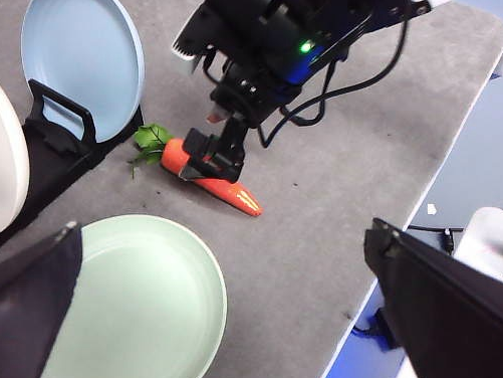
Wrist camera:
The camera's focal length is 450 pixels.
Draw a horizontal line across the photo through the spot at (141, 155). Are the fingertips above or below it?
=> below
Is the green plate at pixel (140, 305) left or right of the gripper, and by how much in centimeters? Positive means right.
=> -8.6
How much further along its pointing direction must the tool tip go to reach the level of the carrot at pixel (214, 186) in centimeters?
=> 36.3
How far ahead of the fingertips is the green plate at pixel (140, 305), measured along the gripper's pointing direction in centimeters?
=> 25.4
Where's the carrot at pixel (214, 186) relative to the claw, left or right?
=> left
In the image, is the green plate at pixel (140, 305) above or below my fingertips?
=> below
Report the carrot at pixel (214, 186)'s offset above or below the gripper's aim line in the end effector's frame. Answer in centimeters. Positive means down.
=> 16.1
